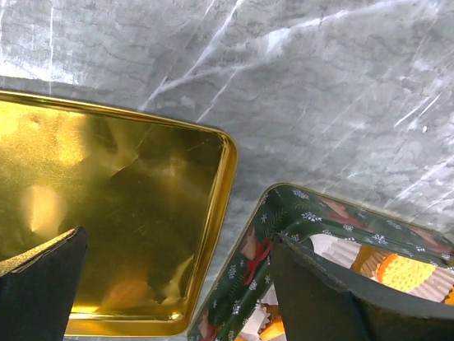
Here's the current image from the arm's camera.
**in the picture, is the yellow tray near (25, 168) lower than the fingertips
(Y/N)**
N

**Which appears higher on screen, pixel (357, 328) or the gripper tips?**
the gripper tips

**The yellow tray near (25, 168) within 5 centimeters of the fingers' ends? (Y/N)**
N

